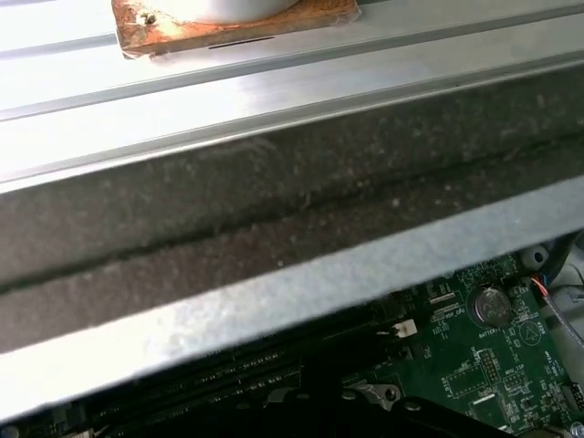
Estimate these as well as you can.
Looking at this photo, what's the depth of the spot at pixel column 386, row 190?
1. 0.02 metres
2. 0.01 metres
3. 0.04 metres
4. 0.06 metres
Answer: 3.
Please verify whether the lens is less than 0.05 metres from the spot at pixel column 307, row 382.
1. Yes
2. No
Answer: 2.
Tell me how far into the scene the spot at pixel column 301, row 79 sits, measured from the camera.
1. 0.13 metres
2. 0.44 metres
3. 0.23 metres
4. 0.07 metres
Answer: 3.
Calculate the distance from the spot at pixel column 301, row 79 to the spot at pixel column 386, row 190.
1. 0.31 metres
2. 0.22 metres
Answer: 2.
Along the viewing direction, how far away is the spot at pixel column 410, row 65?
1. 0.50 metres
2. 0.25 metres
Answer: 2.
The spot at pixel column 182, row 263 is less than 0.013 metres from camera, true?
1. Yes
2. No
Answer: 2.
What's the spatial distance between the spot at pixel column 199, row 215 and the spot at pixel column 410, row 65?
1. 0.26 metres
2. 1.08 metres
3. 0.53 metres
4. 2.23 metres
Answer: 1.
